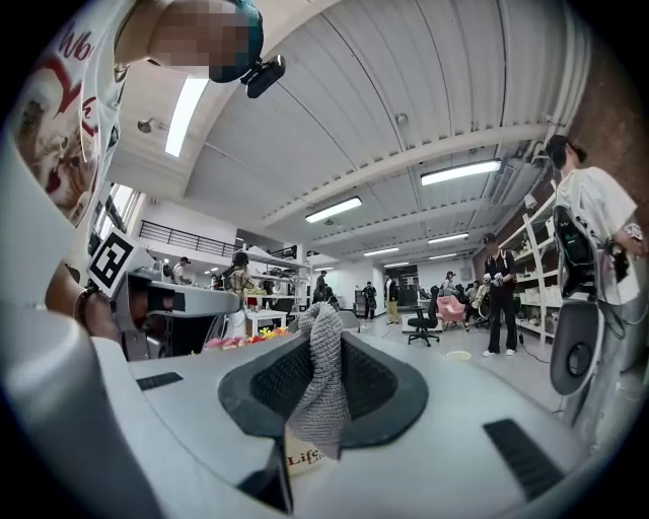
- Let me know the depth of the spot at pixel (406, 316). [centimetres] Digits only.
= 357.8
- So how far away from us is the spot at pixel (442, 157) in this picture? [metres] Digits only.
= 1.787
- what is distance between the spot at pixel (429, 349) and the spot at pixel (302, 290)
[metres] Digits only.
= 3.349
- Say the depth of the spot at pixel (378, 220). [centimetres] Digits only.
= 393.4
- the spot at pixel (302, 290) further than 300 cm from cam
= Yep.
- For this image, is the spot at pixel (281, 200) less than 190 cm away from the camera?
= Nope.
